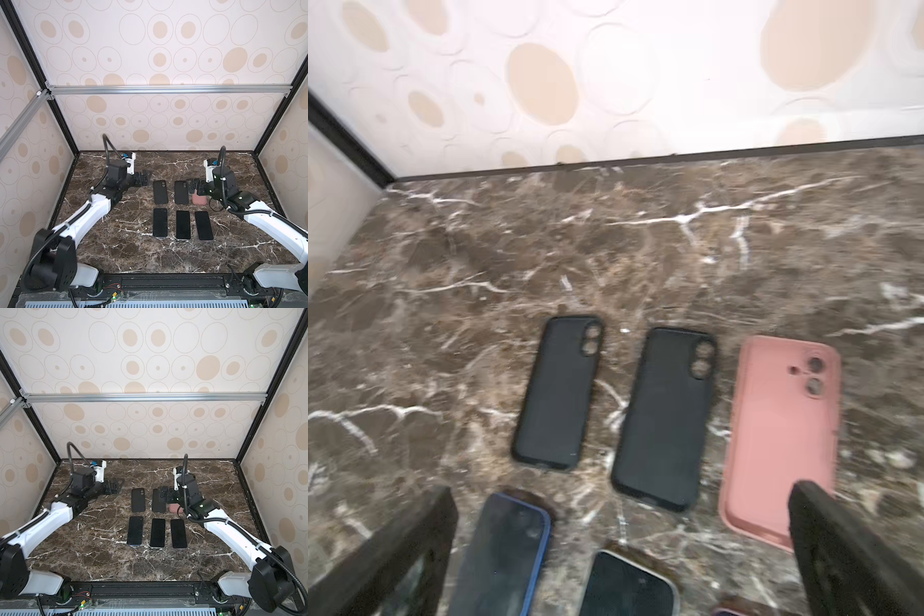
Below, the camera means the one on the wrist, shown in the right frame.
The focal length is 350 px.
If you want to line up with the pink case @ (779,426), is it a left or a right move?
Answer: right
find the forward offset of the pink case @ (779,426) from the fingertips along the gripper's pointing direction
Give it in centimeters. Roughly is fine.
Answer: 15cm
